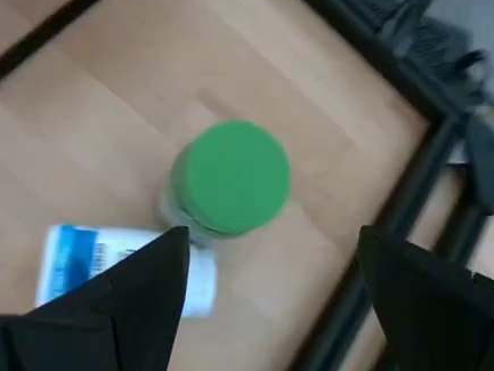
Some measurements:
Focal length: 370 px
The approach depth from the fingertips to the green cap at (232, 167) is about 4.0 cm.
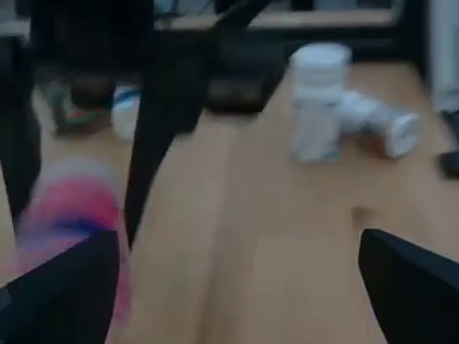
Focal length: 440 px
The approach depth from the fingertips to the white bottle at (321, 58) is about 23.2 cm.
